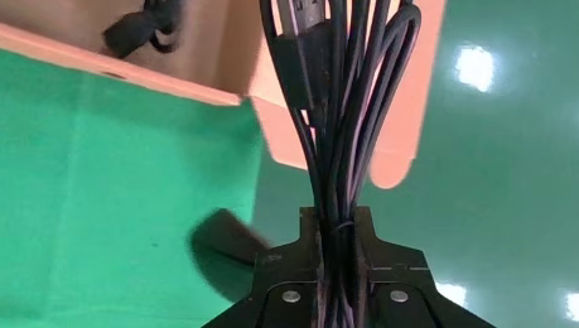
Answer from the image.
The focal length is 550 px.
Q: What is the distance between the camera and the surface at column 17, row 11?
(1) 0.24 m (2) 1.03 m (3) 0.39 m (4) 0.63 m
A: 3
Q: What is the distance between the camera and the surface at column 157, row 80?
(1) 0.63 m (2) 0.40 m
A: 2
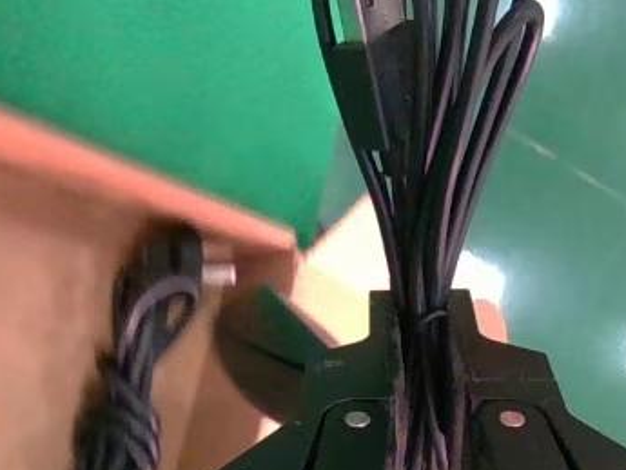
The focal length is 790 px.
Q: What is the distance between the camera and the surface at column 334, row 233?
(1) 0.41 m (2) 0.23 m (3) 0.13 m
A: 1
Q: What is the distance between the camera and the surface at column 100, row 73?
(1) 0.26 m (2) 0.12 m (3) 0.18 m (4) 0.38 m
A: 4
